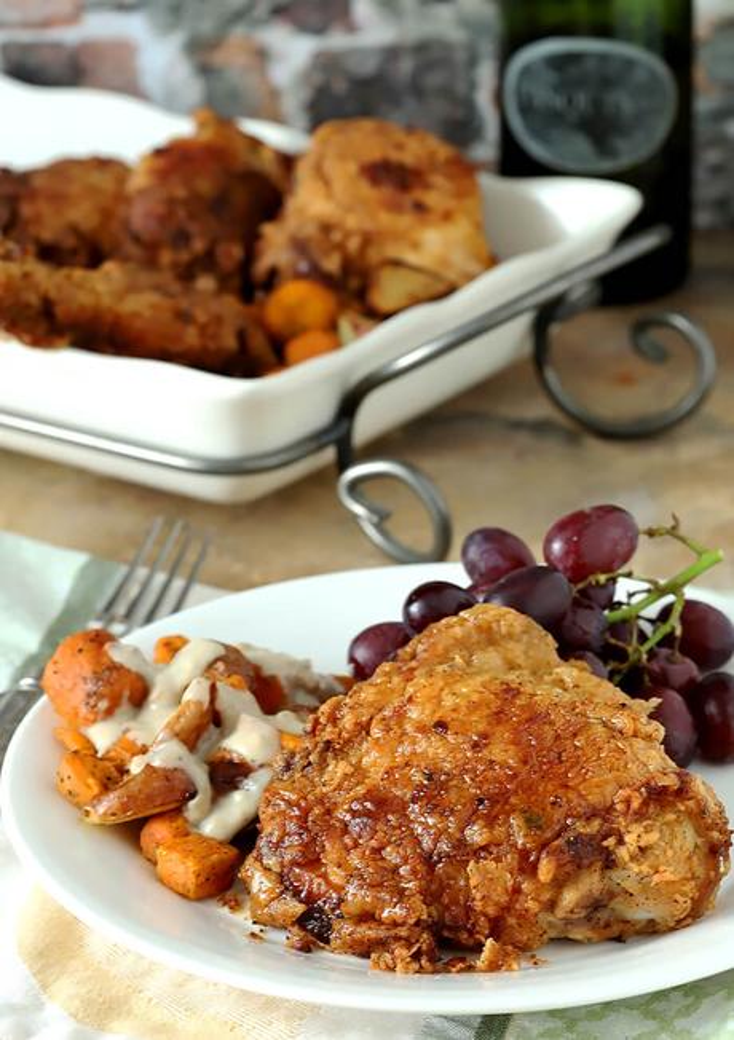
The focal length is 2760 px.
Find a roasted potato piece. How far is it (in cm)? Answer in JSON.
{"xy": [141, 796], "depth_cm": 65.9}
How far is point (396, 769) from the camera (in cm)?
63.3
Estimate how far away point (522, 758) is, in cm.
62.7
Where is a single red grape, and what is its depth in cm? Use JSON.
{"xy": [591, 541], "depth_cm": 72.3}
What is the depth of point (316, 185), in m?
0.981
